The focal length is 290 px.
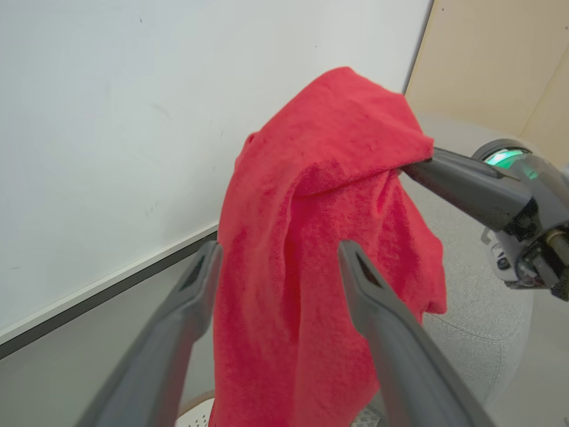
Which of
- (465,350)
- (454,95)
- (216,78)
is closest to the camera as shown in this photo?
(465,350)

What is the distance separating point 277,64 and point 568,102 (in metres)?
1.25

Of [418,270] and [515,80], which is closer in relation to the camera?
[418,270]

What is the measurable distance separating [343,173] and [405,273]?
0.06m

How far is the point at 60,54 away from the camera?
0.45 metres

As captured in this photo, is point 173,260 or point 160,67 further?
point 173,260

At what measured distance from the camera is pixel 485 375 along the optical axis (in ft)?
1.23

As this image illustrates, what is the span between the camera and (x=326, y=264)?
140 millimetres

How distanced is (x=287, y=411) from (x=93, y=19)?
62.4 centimetres

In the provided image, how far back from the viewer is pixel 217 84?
0.71 m

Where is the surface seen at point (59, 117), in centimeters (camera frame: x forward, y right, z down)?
(48.8, -39.4, -16.9)

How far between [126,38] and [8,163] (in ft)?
0.98

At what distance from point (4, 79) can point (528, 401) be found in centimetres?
117.5

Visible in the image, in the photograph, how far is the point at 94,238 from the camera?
626mm

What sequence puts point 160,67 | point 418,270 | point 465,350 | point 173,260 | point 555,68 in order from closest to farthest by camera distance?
point 418,270
point 465,350
point 160,67
point 173,260
point 555,68

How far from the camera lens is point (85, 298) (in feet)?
2.14

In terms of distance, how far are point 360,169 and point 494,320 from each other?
1.292 feet

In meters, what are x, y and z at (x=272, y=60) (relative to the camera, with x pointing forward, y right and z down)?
(0.812, -0.033, -0.424)

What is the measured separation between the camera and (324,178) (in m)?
0.14

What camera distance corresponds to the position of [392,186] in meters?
0.14

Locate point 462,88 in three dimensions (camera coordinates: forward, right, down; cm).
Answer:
(144.9, 86.8, -61.2)

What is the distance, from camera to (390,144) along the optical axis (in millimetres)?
145

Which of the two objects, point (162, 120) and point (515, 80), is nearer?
point (162, 120)
